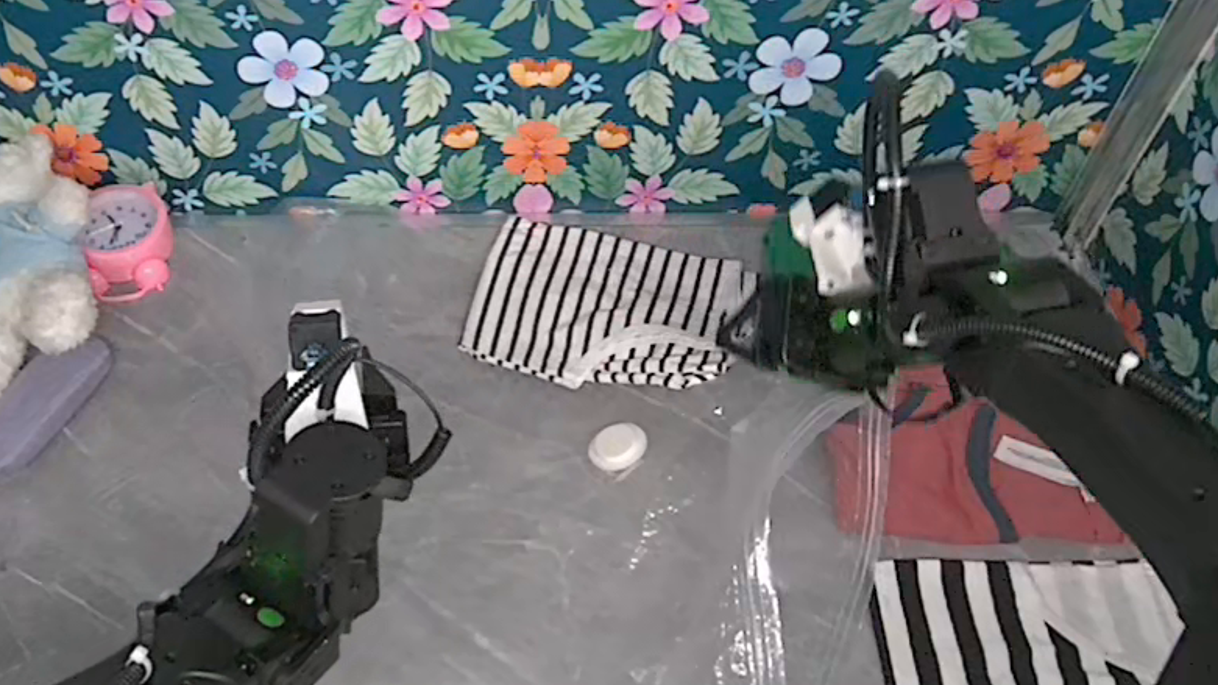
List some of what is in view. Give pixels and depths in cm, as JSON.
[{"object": "white teddy bear", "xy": [19, 273], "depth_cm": 107.8}, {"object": "lilac pouch", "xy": [49, 383], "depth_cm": 105.2}, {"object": "pink alarm clock", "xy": [128, 227], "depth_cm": 118.6}]
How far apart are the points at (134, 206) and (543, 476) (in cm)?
52.8
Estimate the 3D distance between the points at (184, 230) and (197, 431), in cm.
27.6
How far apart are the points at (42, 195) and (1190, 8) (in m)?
1.074
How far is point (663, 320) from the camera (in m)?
1.101
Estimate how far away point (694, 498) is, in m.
0.965
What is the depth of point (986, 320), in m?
0.620
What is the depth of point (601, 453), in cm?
102.8
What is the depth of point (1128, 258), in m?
1.191
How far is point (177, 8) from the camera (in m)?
1.064
